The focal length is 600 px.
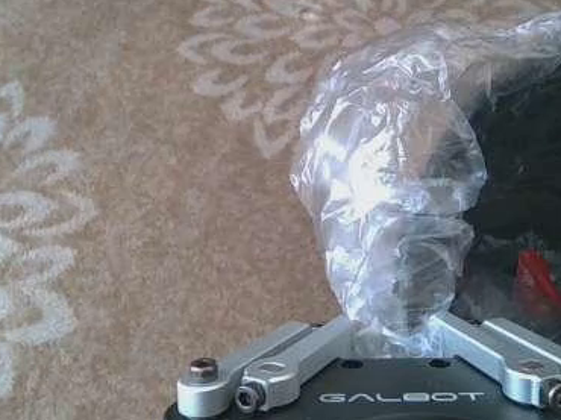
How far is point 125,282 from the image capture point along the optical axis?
506 millimetres

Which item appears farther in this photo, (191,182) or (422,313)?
(191,182)

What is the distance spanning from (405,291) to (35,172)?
46.9 centimetres

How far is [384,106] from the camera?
6.19 inches

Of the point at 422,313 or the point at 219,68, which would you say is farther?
the point at 219,68

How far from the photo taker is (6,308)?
49.4 cm

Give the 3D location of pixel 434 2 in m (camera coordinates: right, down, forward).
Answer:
(0.180, -0.244, 0.672)

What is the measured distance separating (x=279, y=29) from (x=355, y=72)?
1.636ft

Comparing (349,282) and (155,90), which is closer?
(349,282)

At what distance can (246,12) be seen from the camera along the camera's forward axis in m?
0.651

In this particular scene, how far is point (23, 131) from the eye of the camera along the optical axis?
0.571 metres

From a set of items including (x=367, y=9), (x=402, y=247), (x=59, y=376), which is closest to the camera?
(x=402, y=247)

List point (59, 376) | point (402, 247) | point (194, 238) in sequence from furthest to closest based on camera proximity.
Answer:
point (194, 238) > point (59, 376) > point (402, 247)

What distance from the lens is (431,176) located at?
152mm

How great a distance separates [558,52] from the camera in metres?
0.167

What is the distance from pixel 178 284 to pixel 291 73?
24.8cm

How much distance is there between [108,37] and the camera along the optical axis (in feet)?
2.059

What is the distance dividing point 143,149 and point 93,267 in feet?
0.390

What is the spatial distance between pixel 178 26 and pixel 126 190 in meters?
0.202

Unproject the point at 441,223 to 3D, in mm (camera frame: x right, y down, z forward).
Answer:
(43, 4, 155)

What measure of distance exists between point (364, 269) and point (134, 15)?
56.0 cm

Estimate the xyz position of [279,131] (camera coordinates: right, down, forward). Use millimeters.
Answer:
(0, -77, 580)

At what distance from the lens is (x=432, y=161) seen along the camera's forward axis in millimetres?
152
